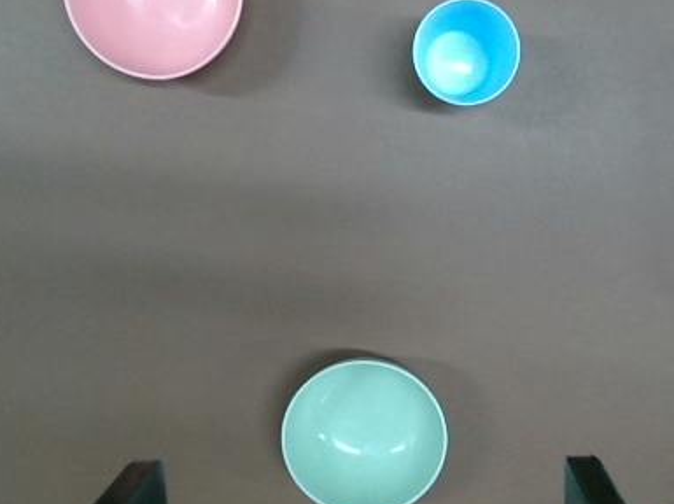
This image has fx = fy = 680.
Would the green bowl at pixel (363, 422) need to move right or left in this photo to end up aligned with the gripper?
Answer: Right.
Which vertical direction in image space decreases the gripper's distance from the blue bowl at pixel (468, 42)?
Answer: Up.
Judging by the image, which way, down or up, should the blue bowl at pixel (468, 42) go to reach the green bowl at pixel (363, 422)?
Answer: Down.
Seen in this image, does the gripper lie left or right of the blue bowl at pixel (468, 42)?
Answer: Left.
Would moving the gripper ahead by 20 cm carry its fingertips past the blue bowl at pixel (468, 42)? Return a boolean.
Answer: False
